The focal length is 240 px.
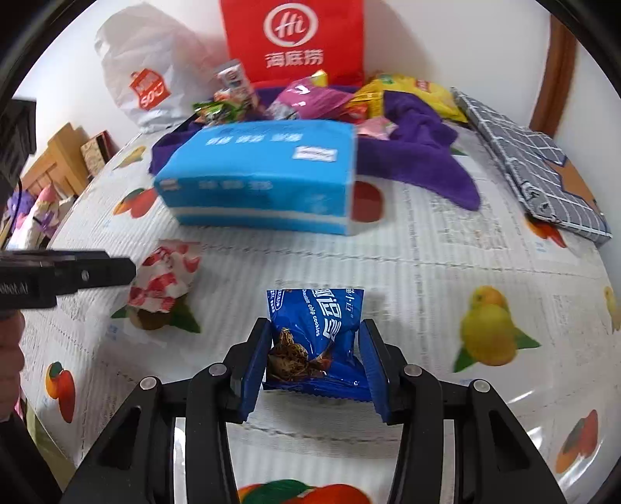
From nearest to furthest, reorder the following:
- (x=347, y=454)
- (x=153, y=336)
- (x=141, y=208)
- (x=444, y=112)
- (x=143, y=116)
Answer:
(x=347, y=454) < (x=153, y=336) < (x=141, y=208) < (x=444, y=112) < (x=143, y=116)

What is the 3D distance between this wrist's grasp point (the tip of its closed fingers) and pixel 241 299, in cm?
5.6

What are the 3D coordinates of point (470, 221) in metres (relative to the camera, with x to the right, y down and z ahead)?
(0.142, -0.039, 0.182)

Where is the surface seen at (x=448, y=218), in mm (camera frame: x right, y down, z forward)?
(116, -40, 184)

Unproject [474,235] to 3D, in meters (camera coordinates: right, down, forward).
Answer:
(0.137, -0.024, 0.173)

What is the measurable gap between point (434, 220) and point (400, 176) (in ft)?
0.185

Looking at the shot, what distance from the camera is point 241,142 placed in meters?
0.155

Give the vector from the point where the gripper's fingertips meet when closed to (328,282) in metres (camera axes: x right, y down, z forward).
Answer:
(0.008, -0.024, 0.028)

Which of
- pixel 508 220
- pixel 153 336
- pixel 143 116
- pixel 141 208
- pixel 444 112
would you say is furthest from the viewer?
pixel 143 116

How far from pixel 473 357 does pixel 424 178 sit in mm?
161

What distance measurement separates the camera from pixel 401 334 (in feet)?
0.438

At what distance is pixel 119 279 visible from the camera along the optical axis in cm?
10.9

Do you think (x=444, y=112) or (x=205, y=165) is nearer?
(x=205, y=165)

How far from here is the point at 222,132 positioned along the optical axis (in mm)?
169

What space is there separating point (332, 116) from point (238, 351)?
244 mm

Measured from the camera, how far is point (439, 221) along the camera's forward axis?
183mm

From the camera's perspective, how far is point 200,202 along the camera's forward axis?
165mm

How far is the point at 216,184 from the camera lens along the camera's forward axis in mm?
147

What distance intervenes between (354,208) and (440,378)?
0.144 meters

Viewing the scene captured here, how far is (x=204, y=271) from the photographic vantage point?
167 mm

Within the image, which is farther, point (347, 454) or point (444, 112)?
point (444, 112)

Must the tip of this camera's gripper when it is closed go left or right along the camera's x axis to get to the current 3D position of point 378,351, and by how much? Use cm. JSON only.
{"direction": "right", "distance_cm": 2.3}

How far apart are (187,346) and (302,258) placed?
0.099 m

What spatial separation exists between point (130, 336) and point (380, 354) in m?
0.168

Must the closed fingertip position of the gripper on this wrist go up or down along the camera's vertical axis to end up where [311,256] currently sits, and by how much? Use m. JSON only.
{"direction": "up", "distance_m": 0.042}

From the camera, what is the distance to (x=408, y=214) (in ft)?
0.616

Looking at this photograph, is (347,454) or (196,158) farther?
(196,158)
